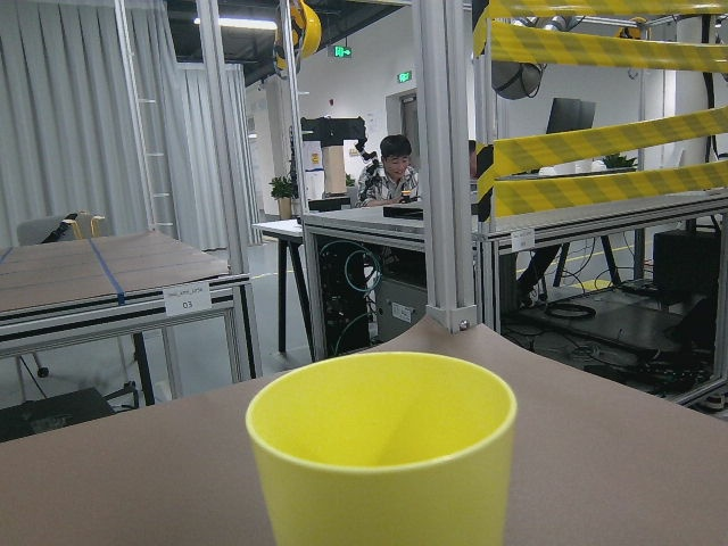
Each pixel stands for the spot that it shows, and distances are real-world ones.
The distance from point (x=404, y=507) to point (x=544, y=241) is 54 inches.
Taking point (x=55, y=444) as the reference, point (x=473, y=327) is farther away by 5 inches.
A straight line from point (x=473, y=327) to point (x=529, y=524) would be 10 inches long.
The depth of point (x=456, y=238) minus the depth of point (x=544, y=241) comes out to -37 inches.
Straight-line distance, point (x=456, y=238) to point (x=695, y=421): 9 inches.
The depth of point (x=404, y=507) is 5 inches.
